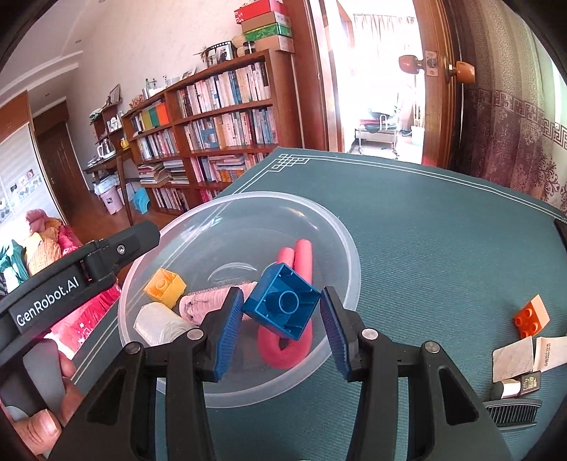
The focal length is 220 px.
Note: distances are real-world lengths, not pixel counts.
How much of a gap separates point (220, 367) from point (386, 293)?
15.4cm

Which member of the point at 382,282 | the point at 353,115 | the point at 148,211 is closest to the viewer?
the point at 382,282

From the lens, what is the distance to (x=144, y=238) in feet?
0.374

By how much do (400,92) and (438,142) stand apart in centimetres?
388.3

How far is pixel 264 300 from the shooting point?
0.350 ft

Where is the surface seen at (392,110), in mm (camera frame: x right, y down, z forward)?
(1374, -1547, 2079)

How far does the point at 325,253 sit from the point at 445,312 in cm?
12.5

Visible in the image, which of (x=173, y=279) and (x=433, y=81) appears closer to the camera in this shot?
(x=173, y=279)

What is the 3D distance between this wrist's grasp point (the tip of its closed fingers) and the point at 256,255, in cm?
10.0

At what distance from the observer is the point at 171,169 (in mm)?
1554

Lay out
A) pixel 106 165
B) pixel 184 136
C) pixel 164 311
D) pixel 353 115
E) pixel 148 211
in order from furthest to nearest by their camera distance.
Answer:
pixel 353 115, pixel 148 211, pixel 106 165, pixel 184 136, pixel 164 311

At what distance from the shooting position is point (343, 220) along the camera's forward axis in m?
0.255

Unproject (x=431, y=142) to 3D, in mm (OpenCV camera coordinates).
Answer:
(312, -195, 338)

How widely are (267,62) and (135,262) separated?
97.6 cm

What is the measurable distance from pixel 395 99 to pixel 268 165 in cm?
398.8

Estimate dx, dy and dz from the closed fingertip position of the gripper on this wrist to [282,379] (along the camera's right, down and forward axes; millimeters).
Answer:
(0, 43, -27)

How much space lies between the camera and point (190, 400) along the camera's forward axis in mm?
43

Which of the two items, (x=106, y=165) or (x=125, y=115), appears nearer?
(x=125, y=115)

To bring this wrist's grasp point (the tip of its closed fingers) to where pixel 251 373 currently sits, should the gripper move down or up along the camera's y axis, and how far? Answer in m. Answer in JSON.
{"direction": "down", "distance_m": 0.062}

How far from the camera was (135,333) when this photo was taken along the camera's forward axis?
5.64 inches

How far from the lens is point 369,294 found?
0.173m

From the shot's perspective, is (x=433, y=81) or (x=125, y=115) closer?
(x=433, y=81)

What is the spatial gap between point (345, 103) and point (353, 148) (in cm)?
75.2

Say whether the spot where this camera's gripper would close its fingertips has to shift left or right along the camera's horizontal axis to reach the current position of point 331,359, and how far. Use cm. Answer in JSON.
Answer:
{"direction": "right", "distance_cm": 3.6}

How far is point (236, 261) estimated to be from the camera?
223mm

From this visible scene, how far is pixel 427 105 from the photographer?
0.988ft

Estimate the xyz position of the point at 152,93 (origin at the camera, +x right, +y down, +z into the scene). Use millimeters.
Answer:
(-1013, -1131, 1221)
